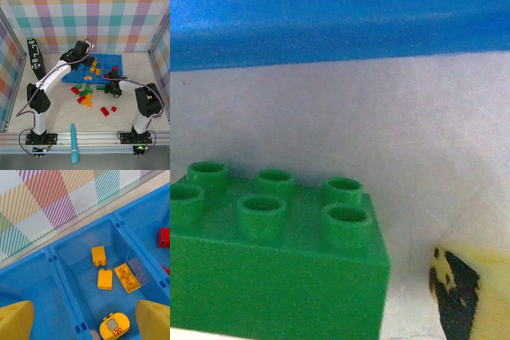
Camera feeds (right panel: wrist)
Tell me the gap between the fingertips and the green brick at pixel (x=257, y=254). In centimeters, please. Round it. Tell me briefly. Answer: Straight-line range from the fingertips to the green brick at pixel (x=257, y=254): 4 cm.
